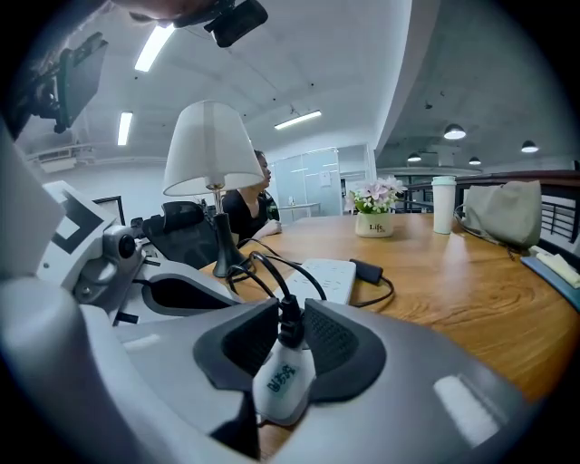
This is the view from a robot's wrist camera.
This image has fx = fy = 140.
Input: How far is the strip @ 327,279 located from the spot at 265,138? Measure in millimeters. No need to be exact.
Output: 5156 mm
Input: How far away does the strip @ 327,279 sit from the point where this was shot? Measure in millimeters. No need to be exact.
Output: 185 mm
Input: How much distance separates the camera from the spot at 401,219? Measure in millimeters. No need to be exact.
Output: 565 mm
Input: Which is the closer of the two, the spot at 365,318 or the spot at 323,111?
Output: the spot at 365,318
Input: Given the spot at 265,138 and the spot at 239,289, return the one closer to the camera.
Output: the spot at 239,289
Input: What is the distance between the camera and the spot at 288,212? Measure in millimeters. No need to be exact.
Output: 3939 mm
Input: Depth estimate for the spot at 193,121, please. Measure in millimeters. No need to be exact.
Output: 167 mm
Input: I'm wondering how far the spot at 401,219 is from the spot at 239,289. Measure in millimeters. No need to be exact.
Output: 742 mm
